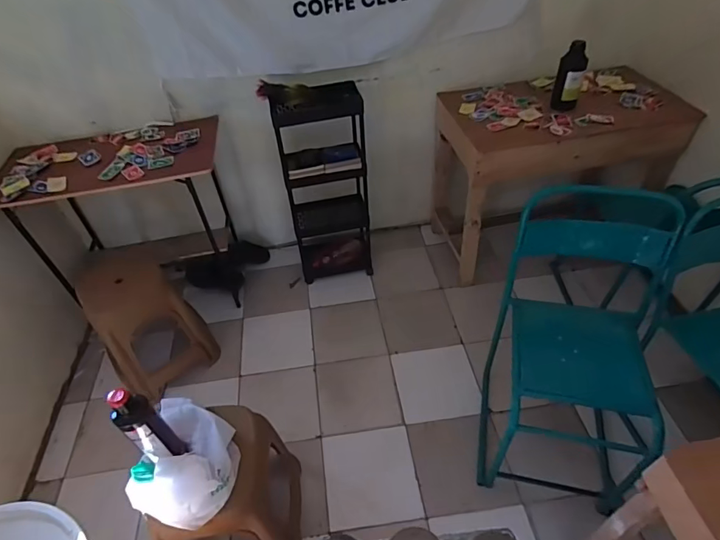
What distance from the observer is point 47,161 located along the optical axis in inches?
61.36

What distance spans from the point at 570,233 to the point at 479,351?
0.640m

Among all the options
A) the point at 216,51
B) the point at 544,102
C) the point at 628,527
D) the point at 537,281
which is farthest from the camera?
the point at 537,281

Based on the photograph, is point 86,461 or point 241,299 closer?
point 86,461

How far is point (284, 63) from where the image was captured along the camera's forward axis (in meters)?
1.601

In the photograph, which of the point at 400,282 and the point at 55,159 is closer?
the point at 55,159

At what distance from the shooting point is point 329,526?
135.0 centimetres

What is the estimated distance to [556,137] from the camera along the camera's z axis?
5.003ft

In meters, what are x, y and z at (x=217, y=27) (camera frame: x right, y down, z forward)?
(-0.471, -0.798, 1.439)

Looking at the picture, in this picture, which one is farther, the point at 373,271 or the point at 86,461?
the point at 373,271

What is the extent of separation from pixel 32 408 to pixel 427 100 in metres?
1.850

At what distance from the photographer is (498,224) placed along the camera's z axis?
2048mm

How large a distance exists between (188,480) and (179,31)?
132.6cm

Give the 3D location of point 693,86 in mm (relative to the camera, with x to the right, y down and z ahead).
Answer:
(1098, -605, 1506)

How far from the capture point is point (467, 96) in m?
1.754

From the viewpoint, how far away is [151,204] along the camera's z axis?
1.989 m

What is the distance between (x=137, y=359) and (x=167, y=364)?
143 millimetres

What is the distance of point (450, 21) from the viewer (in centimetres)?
162.7

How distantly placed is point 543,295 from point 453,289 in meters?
0.381

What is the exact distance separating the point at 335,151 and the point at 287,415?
1.180m

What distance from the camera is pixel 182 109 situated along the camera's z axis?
1668 mm

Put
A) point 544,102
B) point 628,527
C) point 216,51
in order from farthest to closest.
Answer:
point 544,102, point 216,51, point 628,527

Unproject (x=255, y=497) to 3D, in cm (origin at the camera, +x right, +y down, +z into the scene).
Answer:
(-24.9, 54.2, 104.2)
